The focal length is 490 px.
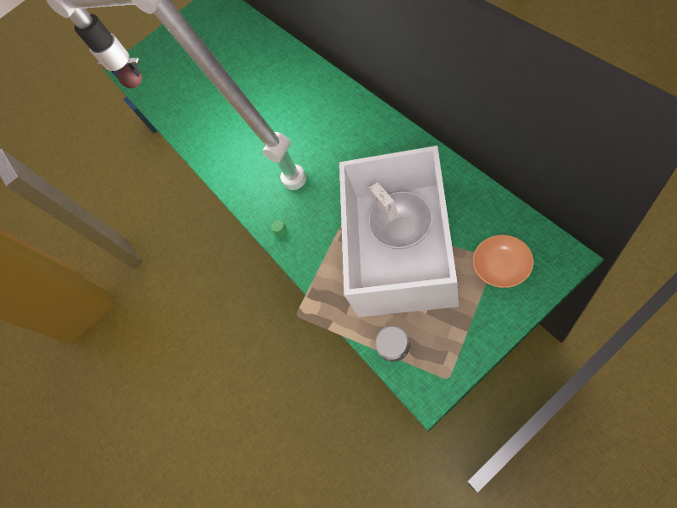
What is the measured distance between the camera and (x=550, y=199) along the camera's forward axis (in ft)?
4.381

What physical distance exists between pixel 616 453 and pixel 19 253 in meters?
2.537

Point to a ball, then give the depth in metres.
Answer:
[129, 77], 1.399 metres

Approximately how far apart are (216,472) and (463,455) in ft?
3.499

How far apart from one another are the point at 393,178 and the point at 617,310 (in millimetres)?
1298

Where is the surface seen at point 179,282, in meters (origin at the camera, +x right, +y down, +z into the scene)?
(-0.848, 0.152, 2.627)

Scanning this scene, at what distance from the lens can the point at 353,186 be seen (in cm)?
140.0

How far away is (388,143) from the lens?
1514mm

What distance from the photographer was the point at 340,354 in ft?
7.387

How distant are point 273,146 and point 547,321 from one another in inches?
52.78

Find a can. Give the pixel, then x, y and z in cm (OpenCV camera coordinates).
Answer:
(392,344), at (13.3, 22.3, 121.3)

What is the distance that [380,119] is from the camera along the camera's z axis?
5.119 feet

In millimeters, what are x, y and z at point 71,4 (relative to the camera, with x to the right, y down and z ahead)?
(-633, -590, 1164)

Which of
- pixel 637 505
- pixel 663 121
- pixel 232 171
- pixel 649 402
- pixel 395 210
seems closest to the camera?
pixel 663 121

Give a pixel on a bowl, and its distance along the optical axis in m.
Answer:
[503,261], 1.267 m

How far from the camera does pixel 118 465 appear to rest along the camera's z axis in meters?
2.280

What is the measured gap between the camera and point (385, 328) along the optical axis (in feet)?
4.046

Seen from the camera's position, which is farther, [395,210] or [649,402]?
[649,402]

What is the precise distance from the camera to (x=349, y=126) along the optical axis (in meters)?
1.579

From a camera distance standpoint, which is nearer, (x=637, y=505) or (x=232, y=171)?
(x=232, y=171)
